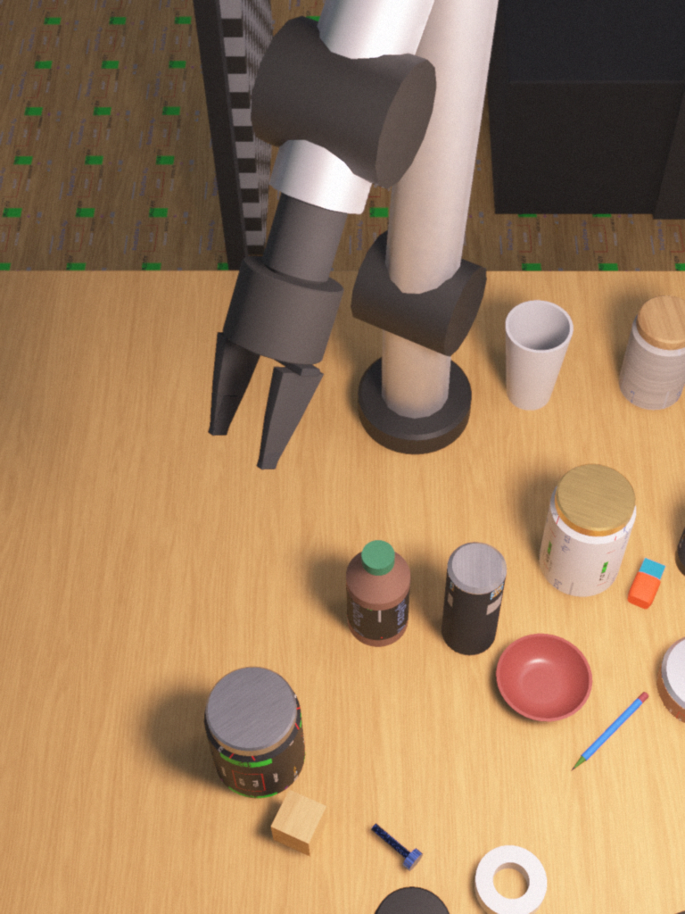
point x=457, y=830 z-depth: 4.0 feet
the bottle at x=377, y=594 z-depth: 4.0 feet
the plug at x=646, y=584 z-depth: 4.3 feet
